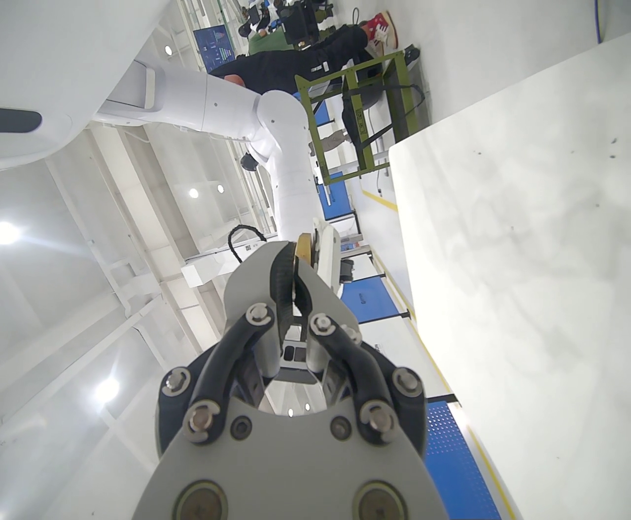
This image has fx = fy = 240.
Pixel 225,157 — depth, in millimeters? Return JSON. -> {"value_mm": 4993}
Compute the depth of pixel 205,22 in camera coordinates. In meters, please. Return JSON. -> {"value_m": 4.327}
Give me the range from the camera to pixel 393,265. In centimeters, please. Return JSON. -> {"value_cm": 393.7}
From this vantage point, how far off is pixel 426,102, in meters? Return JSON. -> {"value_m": 1.435}
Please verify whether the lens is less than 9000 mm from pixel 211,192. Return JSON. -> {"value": true}
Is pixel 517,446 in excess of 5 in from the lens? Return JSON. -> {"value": true}
